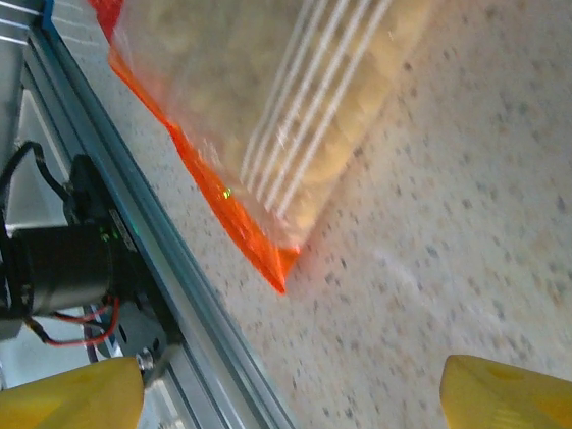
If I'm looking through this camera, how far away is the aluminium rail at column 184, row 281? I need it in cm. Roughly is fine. 25 cm.
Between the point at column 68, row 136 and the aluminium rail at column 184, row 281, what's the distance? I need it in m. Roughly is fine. Looks like 0.23 m.
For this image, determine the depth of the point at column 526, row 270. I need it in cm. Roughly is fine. The depth is 12 cm.
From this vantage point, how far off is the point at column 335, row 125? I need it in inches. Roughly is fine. It's roughly 5 in from the lens.
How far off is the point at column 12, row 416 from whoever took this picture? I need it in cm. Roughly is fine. It's roughly 7 cm from the lens.
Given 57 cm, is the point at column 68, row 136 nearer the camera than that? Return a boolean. true
